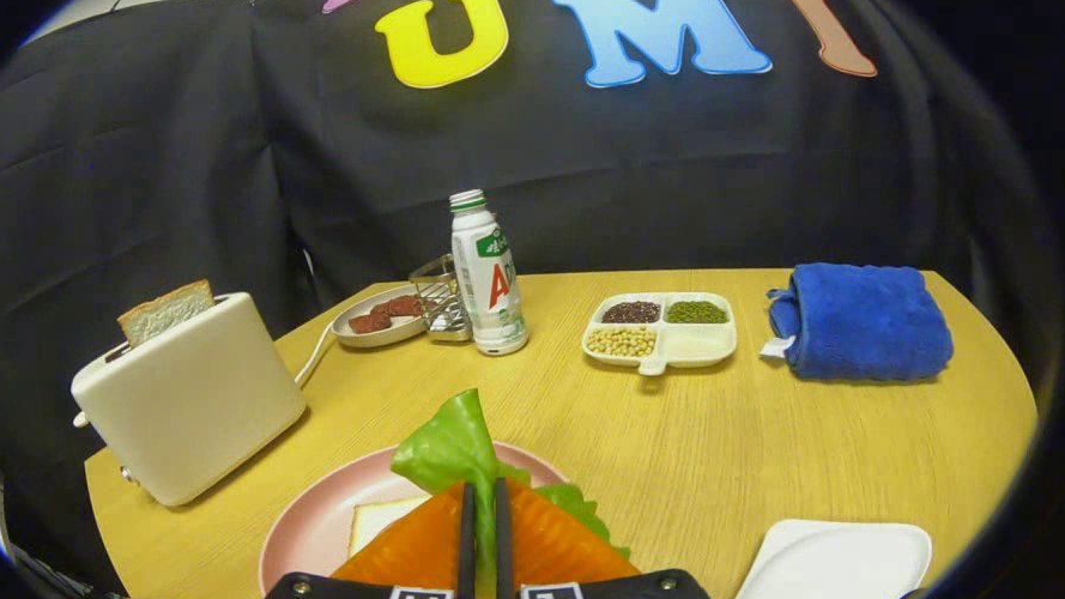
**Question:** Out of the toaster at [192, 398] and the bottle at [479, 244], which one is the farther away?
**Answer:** the bottle

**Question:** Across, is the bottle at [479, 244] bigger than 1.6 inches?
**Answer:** yes

